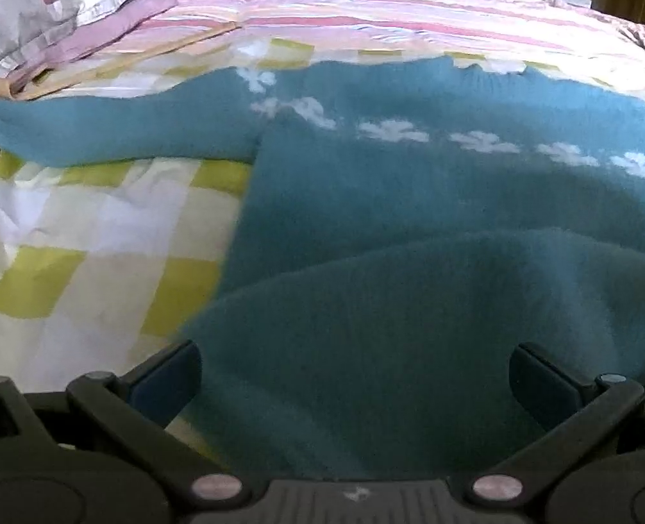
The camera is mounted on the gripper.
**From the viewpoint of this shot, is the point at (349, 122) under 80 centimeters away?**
yes

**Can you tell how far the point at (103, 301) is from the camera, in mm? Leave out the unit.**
242

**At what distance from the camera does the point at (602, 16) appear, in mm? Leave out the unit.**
1030

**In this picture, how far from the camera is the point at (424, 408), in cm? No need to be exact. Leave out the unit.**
18

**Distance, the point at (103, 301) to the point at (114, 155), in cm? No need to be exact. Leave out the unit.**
14

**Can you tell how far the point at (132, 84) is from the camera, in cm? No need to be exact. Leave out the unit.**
47

